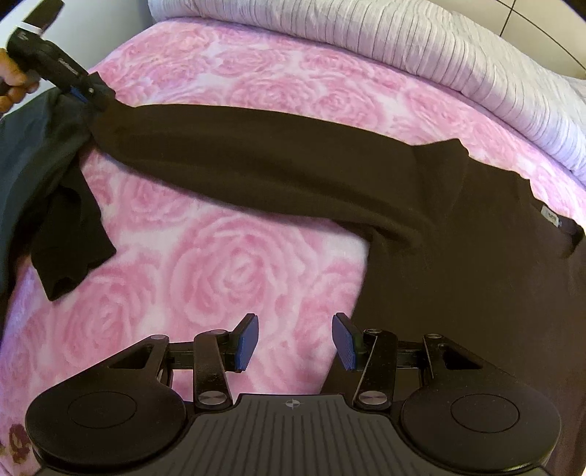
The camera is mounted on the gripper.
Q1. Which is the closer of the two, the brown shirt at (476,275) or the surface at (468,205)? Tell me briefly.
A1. The brown shirt at (476,275) sits closer.

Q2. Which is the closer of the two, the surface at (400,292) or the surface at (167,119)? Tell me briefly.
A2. The surface at (400,292) sits closer.

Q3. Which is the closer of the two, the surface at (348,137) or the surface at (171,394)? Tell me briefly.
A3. The surface at (171,394) sits closer.

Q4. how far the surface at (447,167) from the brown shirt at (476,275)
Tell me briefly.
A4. Roughly 0.128 metres.

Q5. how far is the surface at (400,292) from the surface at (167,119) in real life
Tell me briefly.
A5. It's about 0.306 metres.

